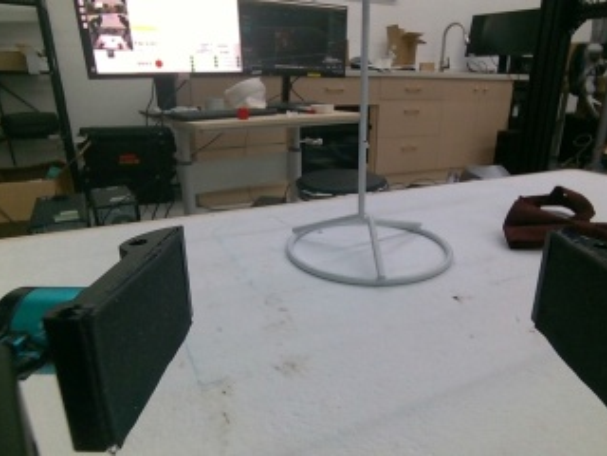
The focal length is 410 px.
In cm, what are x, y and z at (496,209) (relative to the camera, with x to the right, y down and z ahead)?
(21.6, -2.0, 45.3)

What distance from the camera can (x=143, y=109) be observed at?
290.3cm

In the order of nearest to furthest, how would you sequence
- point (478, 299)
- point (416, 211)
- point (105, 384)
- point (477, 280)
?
1. point (105, 384)
2. point (478, 299)
3. point (477, 280)
4. point (416, 211)

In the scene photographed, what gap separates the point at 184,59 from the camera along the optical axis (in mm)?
1652

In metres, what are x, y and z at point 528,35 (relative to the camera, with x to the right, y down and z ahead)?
(1.770, -1.517, 3.147)

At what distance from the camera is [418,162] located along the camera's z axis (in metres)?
3.169

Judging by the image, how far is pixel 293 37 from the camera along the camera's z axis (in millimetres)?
1904

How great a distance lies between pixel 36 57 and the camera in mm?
2512

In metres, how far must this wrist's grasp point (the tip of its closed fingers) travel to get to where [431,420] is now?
0.105

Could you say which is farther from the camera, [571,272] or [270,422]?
[270,422]

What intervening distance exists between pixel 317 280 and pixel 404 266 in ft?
0.234

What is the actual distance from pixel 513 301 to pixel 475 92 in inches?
131.73

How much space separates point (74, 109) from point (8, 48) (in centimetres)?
46.0

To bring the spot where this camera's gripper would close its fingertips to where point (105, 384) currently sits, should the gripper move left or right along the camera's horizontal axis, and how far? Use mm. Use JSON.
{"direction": "left", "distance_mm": 45}

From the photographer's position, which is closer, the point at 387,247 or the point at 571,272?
the point at 571,272

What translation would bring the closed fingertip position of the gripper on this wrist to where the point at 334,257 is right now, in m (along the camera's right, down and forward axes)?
(0.011, 0.016, 0.223)

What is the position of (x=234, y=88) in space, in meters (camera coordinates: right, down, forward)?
(-0.306, -0.619, 1.839)

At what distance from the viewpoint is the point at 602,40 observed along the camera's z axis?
2.982 meters

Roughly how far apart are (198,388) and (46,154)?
301.2cm

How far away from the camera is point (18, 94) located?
2685mm

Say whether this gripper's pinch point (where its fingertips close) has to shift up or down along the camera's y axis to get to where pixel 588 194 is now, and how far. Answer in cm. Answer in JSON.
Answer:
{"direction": "up", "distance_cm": 5.0}

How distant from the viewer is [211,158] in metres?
2.453

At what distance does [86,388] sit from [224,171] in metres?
1.956

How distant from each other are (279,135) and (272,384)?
2.302 metres

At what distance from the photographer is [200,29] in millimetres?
1640

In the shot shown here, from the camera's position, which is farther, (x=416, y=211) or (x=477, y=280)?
(x=416, y=211)

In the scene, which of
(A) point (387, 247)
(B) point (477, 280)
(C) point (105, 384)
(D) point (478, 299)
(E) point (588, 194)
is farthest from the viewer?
(E) point (588, 194)
